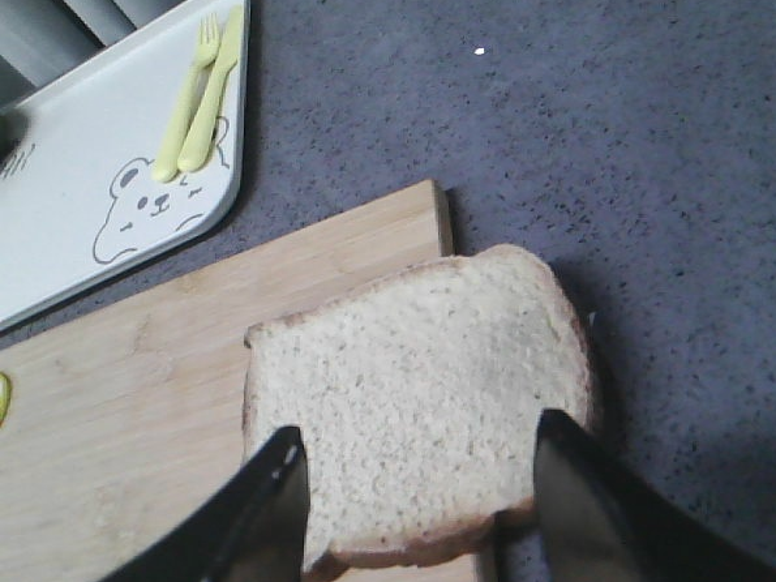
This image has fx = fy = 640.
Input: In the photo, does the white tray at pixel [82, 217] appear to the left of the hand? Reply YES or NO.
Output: YES
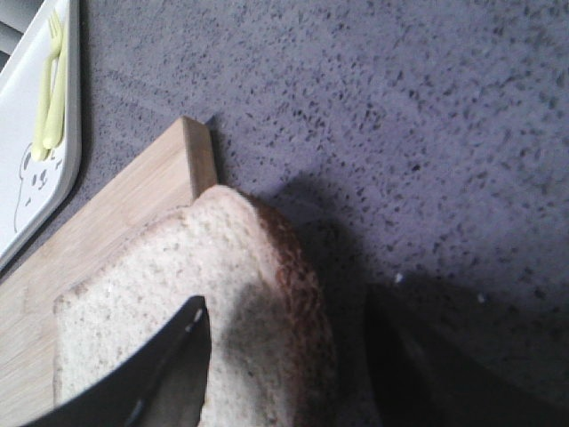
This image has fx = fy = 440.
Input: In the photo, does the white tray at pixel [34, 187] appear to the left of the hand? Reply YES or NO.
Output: YES
